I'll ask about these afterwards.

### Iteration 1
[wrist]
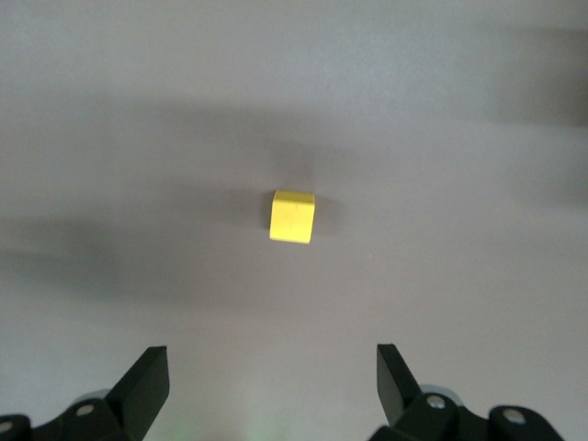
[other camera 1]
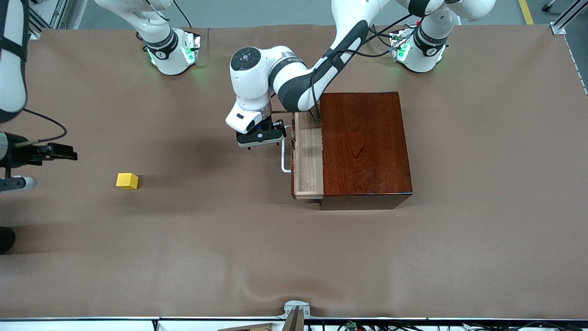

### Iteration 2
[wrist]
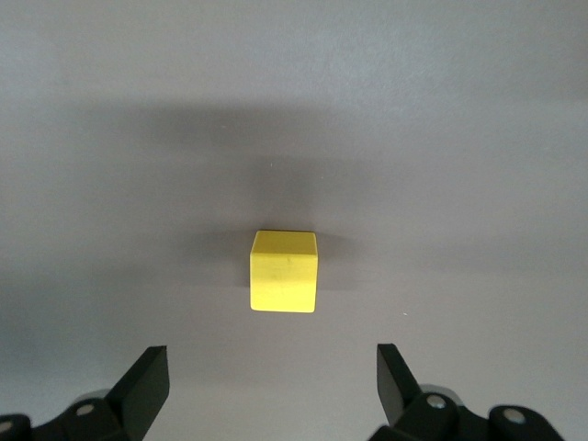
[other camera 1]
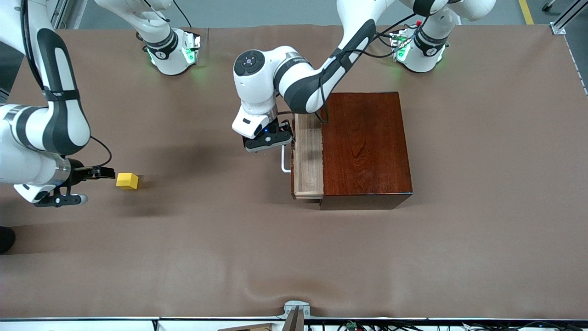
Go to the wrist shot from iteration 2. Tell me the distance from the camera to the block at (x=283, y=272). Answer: 260 mm
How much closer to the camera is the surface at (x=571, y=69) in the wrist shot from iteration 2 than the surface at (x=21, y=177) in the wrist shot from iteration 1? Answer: 213 mm
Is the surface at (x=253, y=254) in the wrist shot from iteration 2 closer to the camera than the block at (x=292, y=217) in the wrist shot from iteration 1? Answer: yes
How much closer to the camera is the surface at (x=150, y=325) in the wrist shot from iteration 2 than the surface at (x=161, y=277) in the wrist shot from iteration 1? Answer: 175 mm
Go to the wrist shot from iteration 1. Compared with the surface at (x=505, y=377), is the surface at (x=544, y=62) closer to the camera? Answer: yes
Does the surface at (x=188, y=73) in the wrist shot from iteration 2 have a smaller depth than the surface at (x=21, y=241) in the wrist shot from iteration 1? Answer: yes
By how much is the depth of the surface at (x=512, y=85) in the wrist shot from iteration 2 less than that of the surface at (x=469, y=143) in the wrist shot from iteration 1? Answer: 170 mm
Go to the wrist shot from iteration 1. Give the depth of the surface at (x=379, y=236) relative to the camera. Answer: 474 mm
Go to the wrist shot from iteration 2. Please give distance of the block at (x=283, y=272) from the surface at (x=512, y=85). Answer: 215 mm
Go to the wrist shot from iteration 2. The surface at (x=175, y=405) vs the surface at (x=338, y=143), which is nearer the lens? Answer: the surface at (x=338, y=143)
